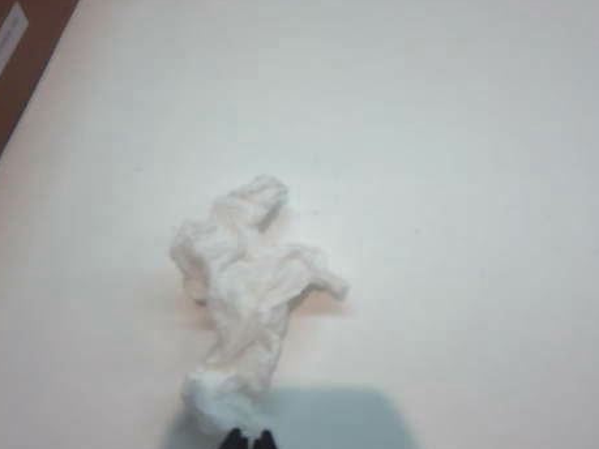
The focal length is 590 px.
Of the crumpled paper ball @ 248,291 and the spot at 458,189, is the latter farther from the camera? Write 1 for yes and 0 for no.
1
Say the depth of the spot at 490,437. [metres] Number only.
0.205
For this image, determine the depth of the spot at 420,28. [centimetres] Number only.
28.8
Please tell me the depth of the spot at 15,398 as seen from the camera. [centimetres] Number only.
21.5
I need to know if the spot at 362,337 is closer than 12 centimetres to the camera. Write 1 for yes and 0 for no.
0
